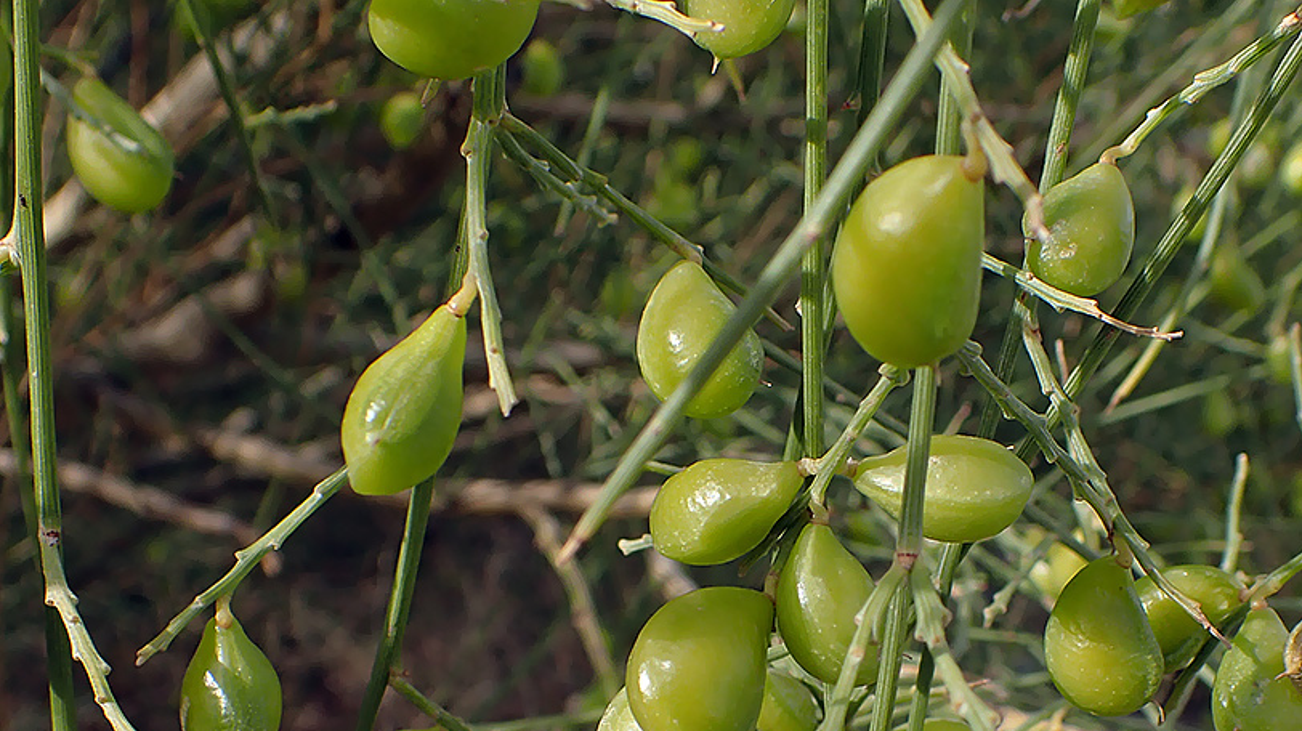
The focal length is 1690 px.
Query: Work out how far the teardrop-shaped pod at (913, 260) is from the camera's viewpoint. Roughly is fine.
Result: about 10 cm
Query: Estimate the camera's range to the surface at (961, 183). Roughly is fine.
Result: about 10 cm
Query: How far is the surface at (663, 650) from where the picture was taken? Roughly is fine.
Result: about 12 cm
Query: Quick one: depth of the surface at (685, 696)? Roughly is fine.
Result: about 12 cm
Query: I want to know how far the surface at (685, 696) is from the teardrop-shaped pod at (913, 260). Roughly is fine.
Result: about 3 cm
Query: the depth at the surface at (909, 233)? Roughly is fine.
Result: about 10 cm
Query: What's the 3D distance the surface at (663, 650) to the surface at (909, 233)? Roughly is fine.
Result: about 3 cm
